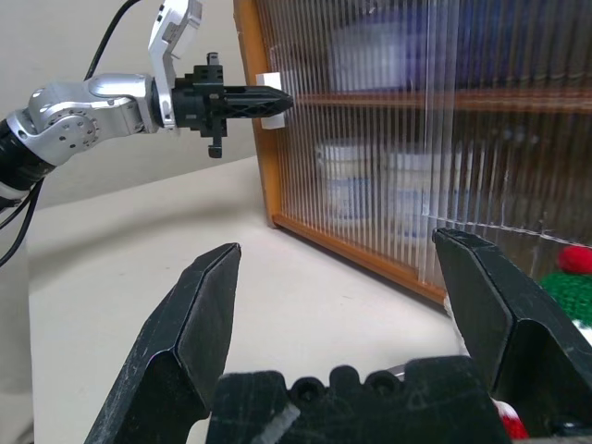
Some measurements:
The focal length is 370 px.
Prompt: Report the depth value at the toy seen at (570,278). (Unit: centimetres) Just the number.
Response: 15.0

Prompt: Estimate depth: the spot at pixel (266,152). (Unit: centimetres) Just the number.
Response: 40.6

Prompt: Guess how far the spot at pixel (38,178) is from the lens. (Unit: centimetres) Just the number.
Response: 34.7

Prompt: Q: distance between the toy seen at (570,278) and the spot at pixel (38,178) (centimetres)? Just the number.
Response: 41.5

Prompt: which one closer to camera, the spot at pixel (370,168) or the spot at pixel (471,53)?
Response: spot at pixel (471,53)

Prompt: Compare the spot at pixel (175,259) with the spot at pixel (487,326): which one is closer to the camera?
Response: spot at pixel (487,326)

